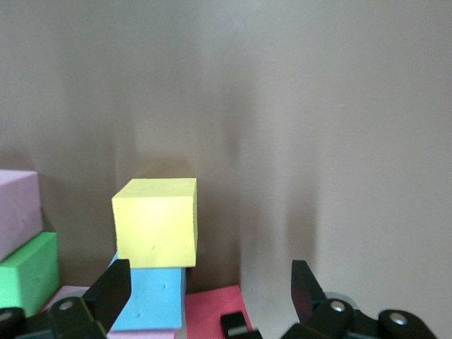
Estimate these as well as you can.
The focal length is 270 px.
If this image had been mistakenly mirrored left-to-right, on which side of the green block @ (29,272) would the light blue block @ (154,305) appear, left or right? Left.
In the camera image, the yellow block @ (154,210) is absent from which side of the green block @ (29,272): right or left? Left.
